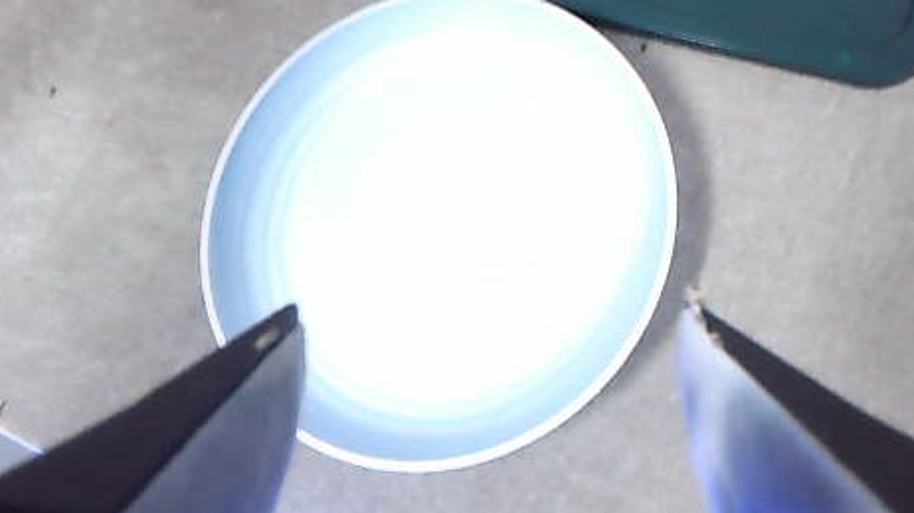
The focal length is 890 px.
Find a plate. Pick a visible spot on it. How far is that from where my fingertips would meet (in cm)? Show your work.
Where the fingertips would meet: pixel (491, 327), depth ≈ 13.4 cm
Plate: pixel (448, 179), depth ≈ 38.5 cm
Ahead = object depth - fingertip depth = 38.5 - 13.4 = 25.1 cm
Right of the fingertips ≈ -1.9 cm
Down from the fingertips ≈ -1.6 cm
Total distance = √(ahead² + right² + down²) = √(25.1² + (-1.9)² + (-1.6)²) = 25.2 cm
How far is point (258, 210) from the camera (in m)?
0.406
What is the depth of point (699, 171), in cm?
35.6
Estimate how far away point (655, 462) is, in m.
0.325
